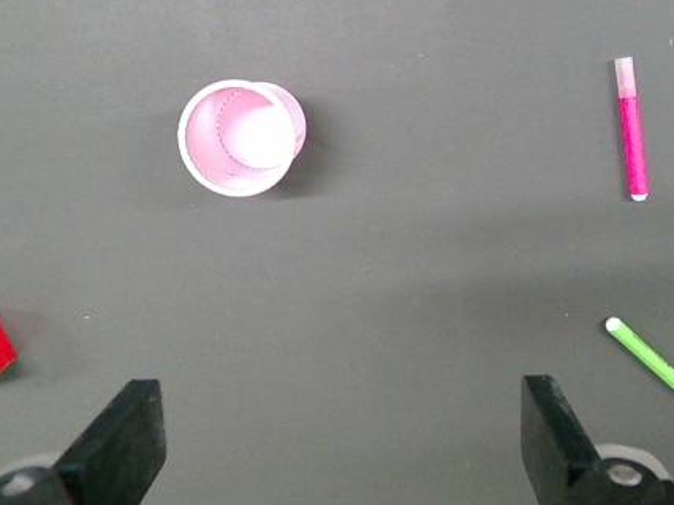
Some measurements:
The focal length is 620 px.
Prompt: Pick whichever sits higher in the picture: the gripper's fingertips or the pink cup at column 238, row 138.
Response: the pink cup at column 238, row 138

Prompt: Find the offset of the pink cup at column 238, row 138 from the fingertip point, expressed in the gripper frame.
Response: left by 0.122 m / up by 0.070 m / forward by 0.402 m

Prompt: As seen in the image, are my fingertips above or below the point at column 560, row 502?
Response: above

